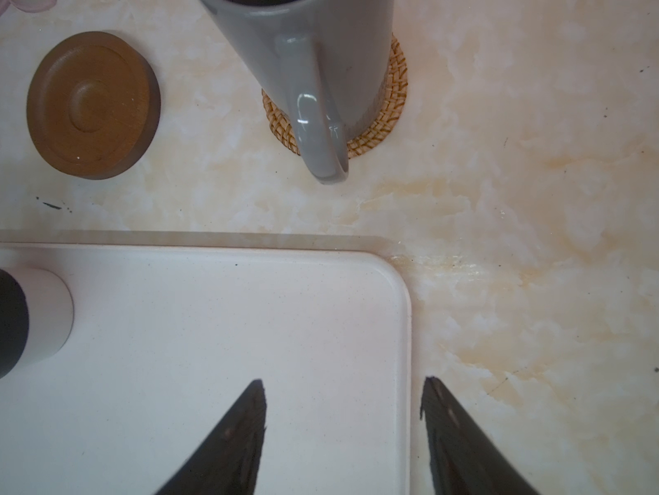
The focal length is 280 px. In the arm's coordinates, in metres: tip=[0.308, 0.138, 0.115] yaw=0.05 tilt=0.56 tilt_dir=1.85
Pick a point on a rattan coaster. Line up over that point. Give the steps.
Rattan coaster: pixel (379, 129)
Going straight down, the gripper lands at: (359, 325)
Error right in the image ≈ 0.014 m
Error up in the image ≈ 0.127 m
Image right, in the arm's axes = (cos(yaw), sin(yaw)) = (cos(0.05), sin(0.05)) = (0.999, 0.050)
Image up, in the arm's axes = (-sin(yaw), cos(yaw)) = (-0.050, 0.999)
Move = error right × image right + error up × image up = 0.014 × (0.999, 0.050) + 0.127 × (-0.050, 0.999) = (0.008, 0.128) m
Goal = tip + move = (0.308, 0.138) + (0.008, 0.128) = (0.316, 0.266) m
Distance to move = √(0.008² + 0.128²) = 0.128 m
Lined up already (within 0.02 m)? 0.128 ≥ 0.02, so no
